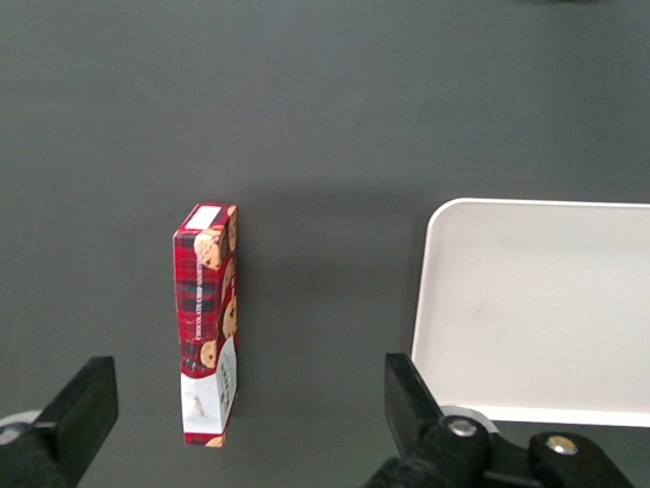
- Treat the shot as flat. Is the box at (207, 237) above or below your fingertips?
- above
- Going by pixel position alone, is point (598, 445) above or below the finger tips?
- below
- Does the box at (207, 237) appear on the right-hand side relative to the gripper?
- no
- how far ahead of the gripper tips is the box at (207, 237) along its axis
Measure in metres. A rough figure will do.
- 0.24m
